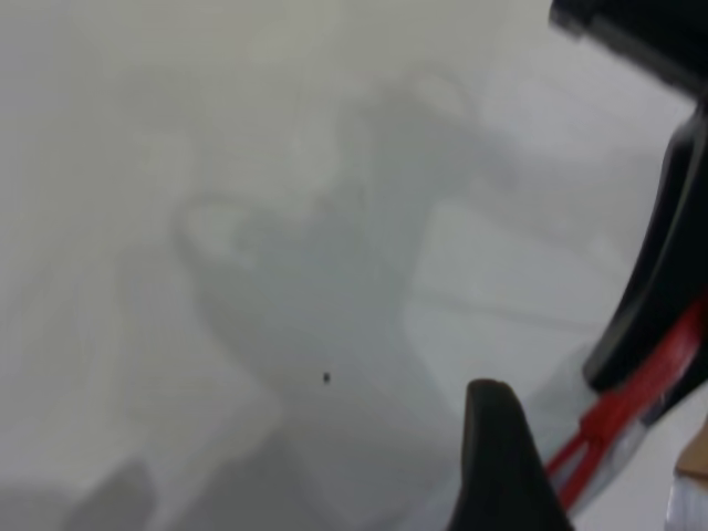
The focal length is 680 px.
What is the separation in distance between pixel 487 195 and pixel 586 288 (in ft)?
0.296

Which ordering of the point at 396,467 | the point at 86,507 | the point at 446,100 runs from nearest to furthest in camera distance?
1. the point at 86,507
2. the point at 396,467
3. the point at 446,100

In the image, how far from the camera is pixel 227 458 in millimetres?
298

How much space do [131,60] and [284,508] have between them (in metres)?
0.232

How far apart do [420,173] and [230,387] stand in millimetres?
183

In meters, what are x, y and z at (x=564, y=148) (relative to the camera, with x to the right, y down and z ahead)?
(0.146, -0.090, 0.489)

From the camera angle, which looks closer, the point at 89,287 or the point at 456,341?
the point at 89,287

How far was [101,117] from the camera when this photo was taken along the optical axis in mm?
327

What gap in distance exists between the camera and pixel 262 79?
385 millimetres

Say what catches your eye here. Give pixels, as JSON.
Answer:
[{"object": "slider", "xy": [603, 419]}]

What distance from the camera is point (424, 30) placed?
18.25 inches

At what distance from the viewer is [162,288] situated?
1.017 feet

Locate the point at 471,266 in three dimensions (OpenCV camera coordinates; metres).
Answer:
(0.066, -0.004, 0.405)

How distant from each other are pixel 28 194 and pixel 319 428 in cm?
16.7

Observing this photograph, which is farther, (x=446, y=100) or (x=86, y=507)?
(x=446, y=100)

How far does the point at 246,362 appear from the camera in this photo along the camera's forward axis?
1.038 feet

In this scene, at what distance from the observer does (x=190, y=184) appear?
33.8 centimetres

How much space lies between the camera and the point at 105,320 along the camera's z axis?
293mm
